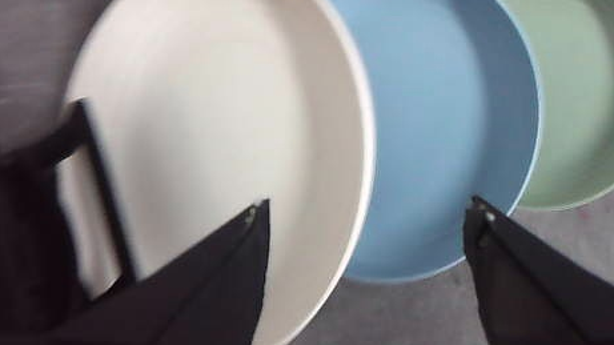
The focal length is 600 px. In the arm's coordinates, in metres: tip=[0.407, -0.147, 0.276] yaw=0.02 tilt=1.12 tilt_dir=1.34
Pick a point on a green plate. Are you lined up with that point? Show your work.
Green plate: pixel (597, 45)
Going straight down, the gripper lands: below the picture
Offset right in the picture: about 0.255 m
Offset up in the picture: about 0.269 m
Picture right, in the arm's axes = (cos(yaw), sin(yaw)) = (cos(0.02), sin(0.02)) = (1.000, 0.020)
Picture up, in the arm's axes = (-sin(yaw), cos(yaw)) = (-0.020, 1.000)
Move = offset right * picture right + offset up * picture up = 0.255 * (1.000, 0.020) + 0.269 * (-0.020, 1.000) = (0.250, 0.274) m
Goal = tip + move = (0.407, -0.147) + (0.250, 0.274) = (0.657, 0.127) m
Length of the move = sqrt(0.250^2 + 0.274^2) = 0.371 m
Lined up (within 0.02 m)? 0.371 >= 0.02, so no
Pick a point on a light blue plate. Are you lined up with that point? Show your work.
Light blue plate: pixel (453, 79)
Going straight down, the gripper lands: below the picture
Offset right in the picture: about 0.123 m
Offset up in the picture: about 0.191 m
Picture right, in the arm's axes = (cos(yaw), sin(yaw)) = (cos(0.02), sin(0.02)) = (1.000, 0.020)
Picture up, in the arm's axes = (-sin(yaw), cos(yaw)) = (-0.020, 1.000)
Move = offset right * picture right + offset up * picture up = 0.123 * (1.000, 0.020) + 0.191 * (-0.020, 1.000) = (0.119, 0.193) m
Goal = tip + move = (0.407, -0.147) + (0.119, 0.193) = (0.526, 0.046) m
Length of the move = sqrt(0.119^2 + 0.193^2) = 0.227 m
Lined up (within 0.02 m)? 0.227 >= 0.02, so no
